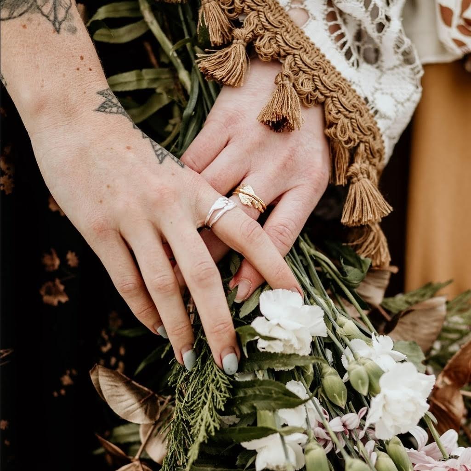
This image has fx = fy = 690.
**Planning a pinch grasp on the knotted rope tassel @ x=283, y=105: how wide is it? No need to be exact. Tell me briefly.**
In reality, the knotted rope tassel @ x=283, y=105 is 21 millimeters wide.

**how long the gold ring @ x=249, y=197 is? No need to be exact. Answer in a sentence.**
Judging from the image, the gold ring @ x=249, y=197 is about 22 millimeters long.

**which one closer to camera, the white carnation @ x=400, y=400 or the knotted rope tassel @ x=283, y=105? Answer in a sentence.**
For the white carnation @ x=400, y=400 versus the knotted rope tassel @ x=283, y=105, closer to the camera is the white carnation.

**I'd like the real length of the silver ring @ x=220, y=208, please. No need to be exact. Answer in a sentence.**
The physical length of the silver ring @ x=220, y=208 comes to roughly 20 millimeters.

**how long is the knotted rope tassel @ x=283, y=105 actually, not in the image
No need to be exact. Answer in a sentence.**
The physical length of the knotted rope tassel @ x=283, y=105 comes to roughly 45 millimeters.

